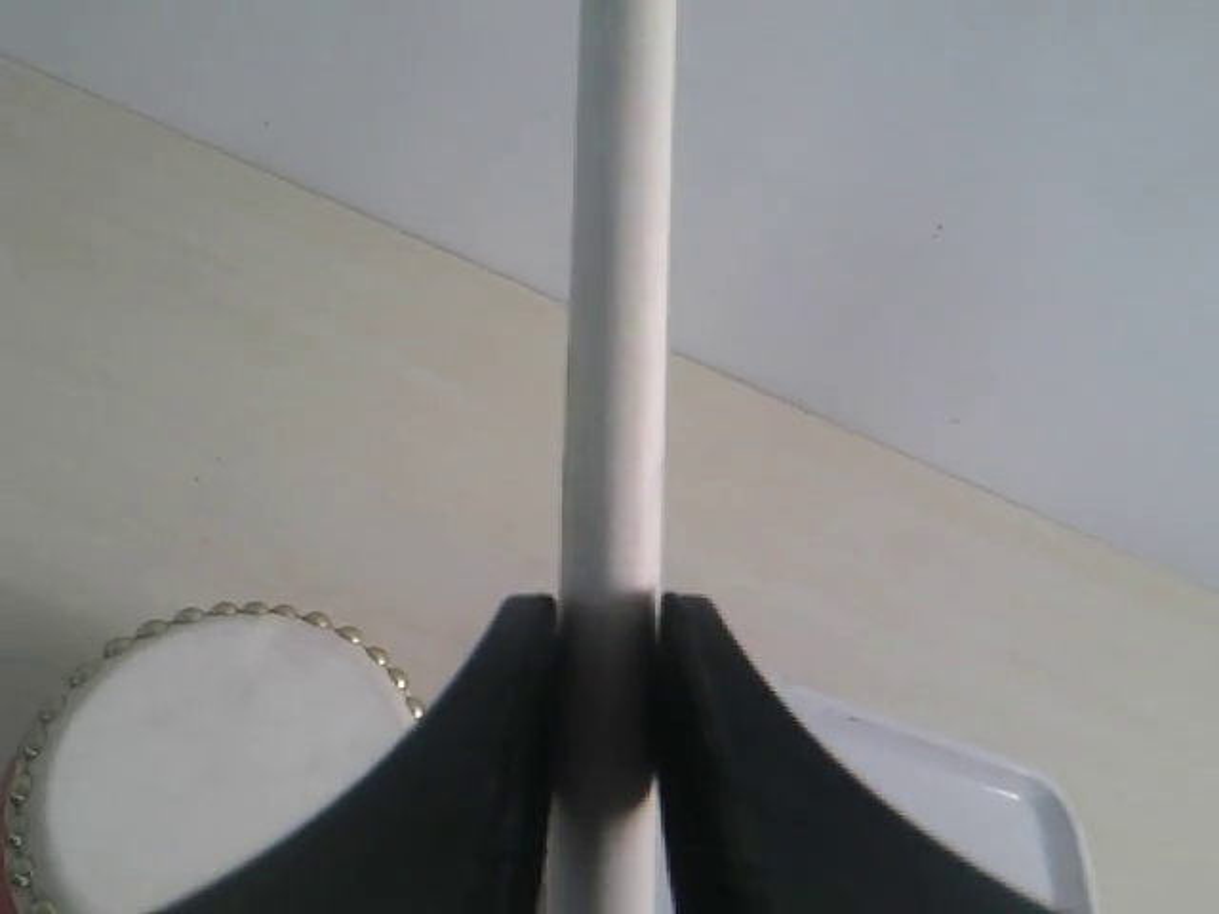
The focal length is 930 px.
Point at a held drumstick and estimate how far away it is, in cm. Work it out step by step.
Position in the image: (621, 284)
Endpoints: (565, 455), (664, 458)
Span in pixels = √((664 - 565)² + (458 - 455)²) = 99 px
True span ≈ 1.2 cm
Depth = focal length × true span / span in pixels = 930 × 1.2 / 99 = 11.3 cm
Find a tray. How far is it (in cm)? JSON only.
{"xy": [960, 800], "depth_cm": 50.4}
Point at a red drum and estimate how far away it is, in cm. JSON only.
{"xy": [212, 732], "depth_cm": 29.4}
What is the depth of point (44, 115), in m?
0.620
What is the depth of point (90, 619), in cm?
41.3
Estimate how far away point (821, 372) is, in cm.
63.9
